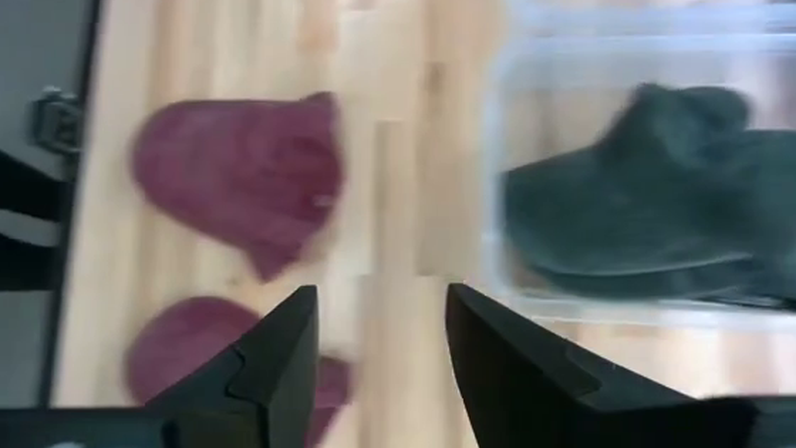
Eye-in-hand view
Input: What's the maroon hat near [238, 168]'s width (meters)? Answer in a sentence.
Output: The maroon hat near [238, 168] is roughly 0.193m across.
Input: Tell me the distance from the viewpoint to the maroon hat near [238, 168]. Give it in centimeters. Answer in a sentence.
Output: The estimated depth of the maroon hat near [238, 168] from the camera is 43.2cm.
